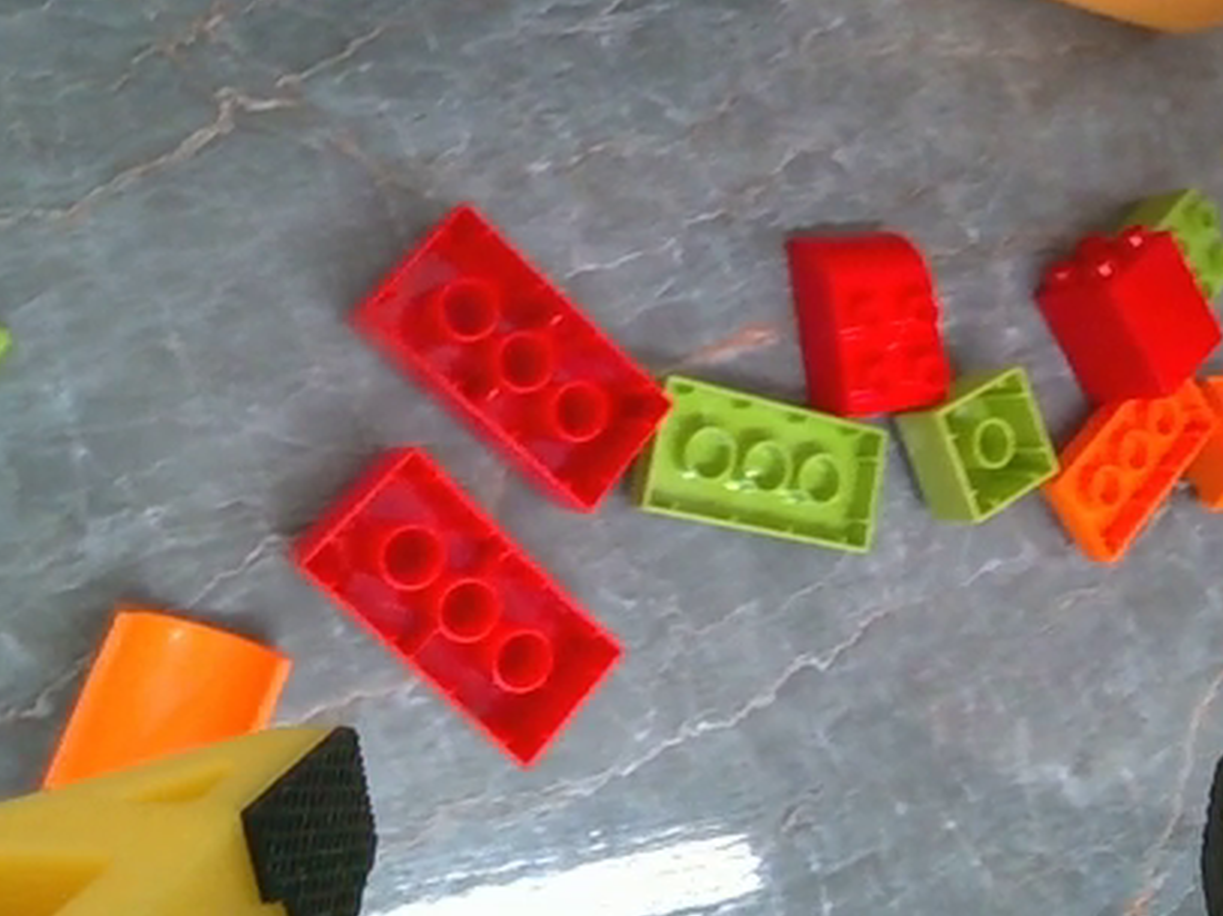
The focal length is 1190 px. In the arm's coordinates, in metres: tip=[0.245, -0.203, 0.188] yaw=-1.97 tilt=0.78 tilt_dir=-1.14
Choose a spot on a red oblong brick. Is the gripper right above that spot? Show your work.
Red oblong brick: pixel (461, 599)
Where the gripper would land: (342, 602)
Gap right in the picture ≈ 0.023 m
Gap up in the picture ≈ -0.001 m
Picture right, in the arm's axes = (cos(yaw), sin(yaw)) = (cos(-1.97), sin(-1.97)) = (-0.389, -0.921)
Picture up, in the arm's axes = (-sin(yaw), cos(yaw)) = (0.921, -0.389)
Move = gap right × picture right + gap up × picture up = 0.023 × (-0.389, -0.921) + (-0.001) × (0.921, -0.389) = (-0.010, -0.021) m
New position = tip + move = (0.245, -0.203) + (-0.010, -0.021) = (0.235, -0.224) m
Length of the move = √((-0.010)² + (-0.021)²) = 0.023 m
Lined up (within 0.02 m)? 0.023 ≥ 0.02, so no
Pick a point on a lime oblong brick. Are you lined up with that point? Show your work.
Lime oblong brick: pixel (764, 464)
Where the gripper would land: (342, 602)
Gap right in the picture ≈ 0.102 m
Gap up in the picture ≈ 0.026 m
Picture right, in the arm's axes = (cos(yaw), sin(yaw)) = (cos(-1.97), sin(-1.97)) = (-0.389, -0.921)
Picture up, in the arm's axes = (-sin(yaw), cos(yaw)) = (0.921, -0.389)
Move = gap right × picture right + gap up × picture up = 0.102 × (-0.389, -0.921) + 0.026 × (0.921, -0.389) = (-0.016, -0.104) m
New position = tip + move = (0.245, -0.203) + (-0.016, -0.104) = (0.229, -0.307) m
Length of the move = √((-0.016)² + (-0.104)²) = 0.105 m
Lined up (within 0.02 m)? 0.105 ≥ 0.02, so no
